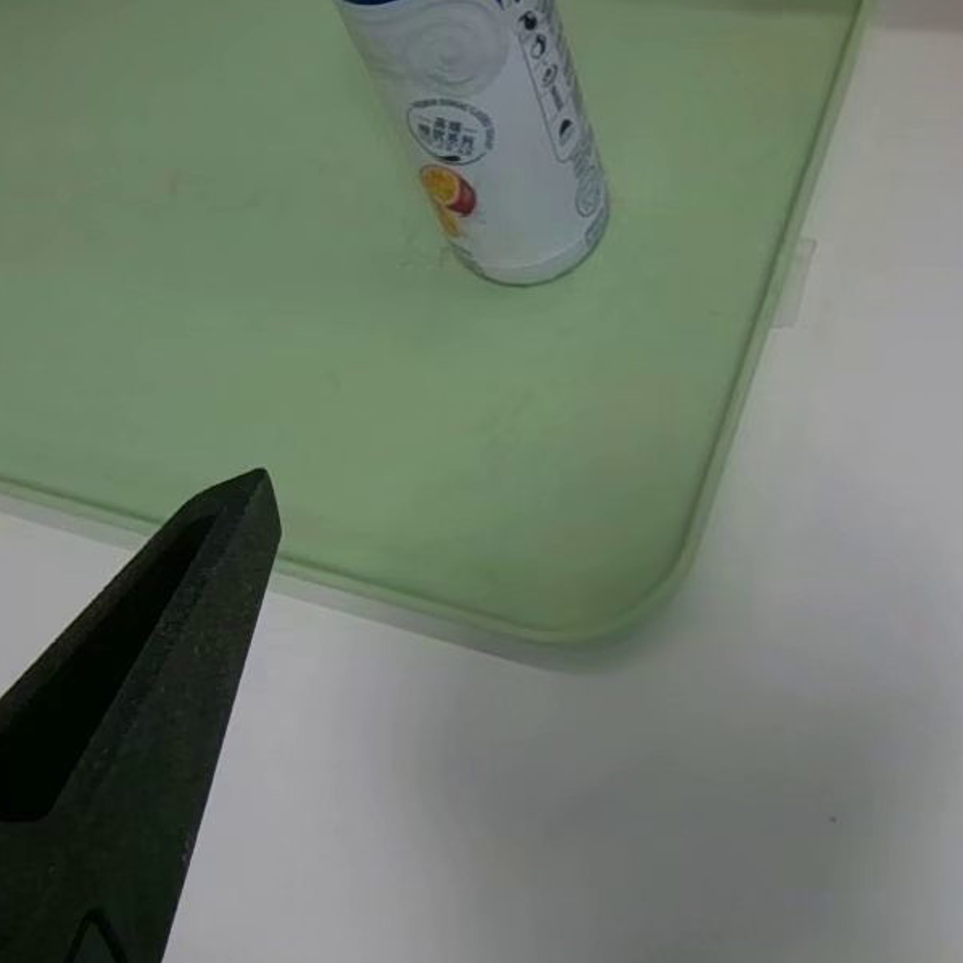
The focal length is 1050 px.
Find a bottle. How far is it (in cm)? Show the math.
Position in the image: (488, 105)
Edges: (408, 134), (569, 57)
Size in pixels = √((569 - 408)² + (134 - 57)²) = 178 px
Actual size ≈ 4.4 cm
Distance = focal length × actual size / size in pixels = 1050 × 4.4 / 178 = 26.0 cm
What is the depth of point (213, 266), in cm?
34.6
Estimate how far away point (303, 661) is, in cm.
28.5
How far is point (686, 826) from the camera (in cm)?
24.7
